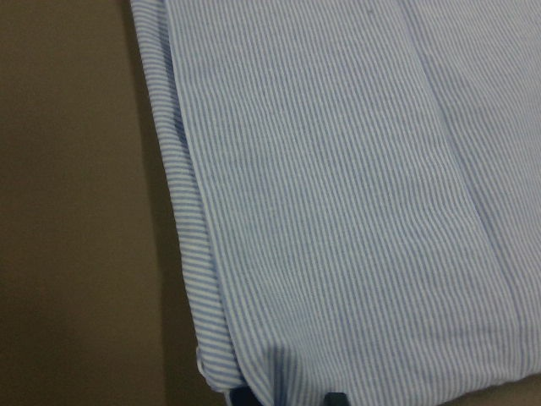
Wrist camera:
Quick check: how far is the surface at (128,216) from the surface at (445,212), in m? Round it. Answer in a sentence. A straight line from the surface at (128,216) to the surface at (445,212) would be 0.15 meters long.
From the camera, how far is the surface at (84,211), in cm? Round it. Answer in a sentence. The estimated depth of the surface at (84,211) from the camera is 17 centimeters.
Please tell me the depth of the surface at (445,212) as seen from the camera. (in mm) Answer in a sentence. In this image, the depth of the surface at (445,212) is roughly 188 millimeters.
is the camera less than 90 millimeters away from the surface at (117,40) No.
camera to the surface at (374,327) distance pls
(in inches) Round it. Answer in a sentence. From the viewpoint of this photo, the surface at (374,327) is 7 inches away.
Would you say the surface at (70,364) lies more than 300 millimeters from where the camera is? No.
